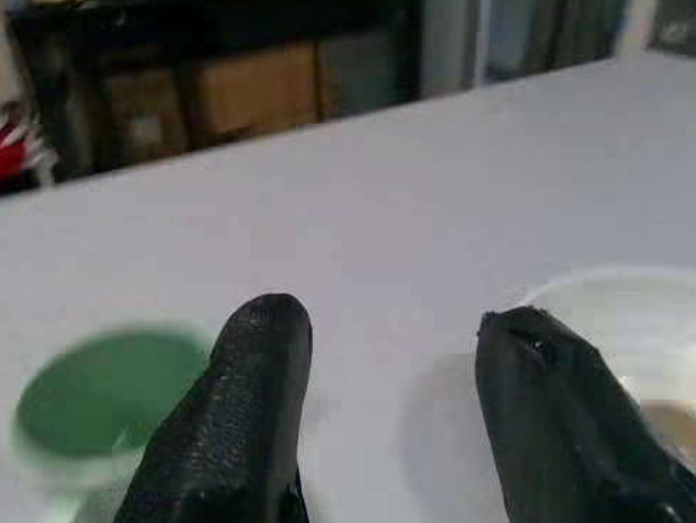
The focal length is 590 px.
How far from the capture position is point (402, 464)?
0.26m

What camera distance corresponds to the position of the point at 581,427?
0.07 meters

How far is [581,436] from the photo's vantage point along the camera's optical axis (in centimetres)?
6.5

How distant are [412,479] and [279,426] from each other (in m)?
0.21

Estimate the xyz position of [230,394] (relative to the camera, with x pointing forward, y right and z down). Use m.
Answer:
(0.066, -0.013, 0.015)

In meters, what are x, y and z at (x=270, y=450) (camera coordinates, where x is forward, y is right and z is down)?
(0.061, -0.008, 0.020)

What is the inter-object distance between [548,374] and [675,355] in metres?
0.24

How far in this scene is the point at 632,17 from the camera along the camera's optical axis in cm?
121.2

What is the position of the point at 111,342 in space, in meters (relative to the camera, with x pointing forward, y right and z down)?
(0.238, -0.097, 0.033)

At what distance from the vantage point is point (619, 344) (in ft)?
0.92

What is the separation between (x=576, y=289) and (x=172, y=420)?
25.0 centimetres

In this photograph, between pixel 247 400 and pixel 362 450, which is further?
pixel 362 450

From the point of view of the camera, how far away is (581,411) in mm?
68

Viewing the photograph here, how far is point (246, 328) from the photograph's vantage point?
0.08m

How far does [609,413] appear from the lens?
0.07 metres

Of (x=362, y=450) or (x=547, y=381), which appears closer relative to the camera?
(x=547, y=381)

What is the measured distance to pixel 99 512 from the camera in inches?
7.92

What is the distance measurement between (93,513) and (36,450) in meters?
0.03

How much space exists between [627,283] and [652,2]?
1.14m
